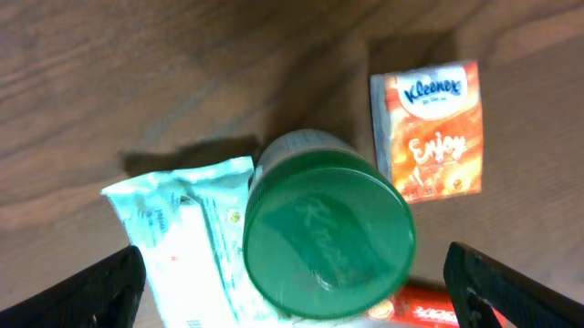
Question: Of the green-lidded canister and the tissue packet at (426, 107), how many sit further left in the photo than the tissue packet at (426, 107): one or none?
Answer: one

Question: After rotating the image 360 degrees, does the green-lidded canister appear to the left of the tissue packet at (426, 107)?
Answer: yes

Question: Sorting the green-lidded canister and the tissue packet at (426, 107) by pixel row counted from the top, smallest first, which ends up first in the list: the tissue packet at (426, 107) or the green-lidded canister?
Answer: the tissue packet

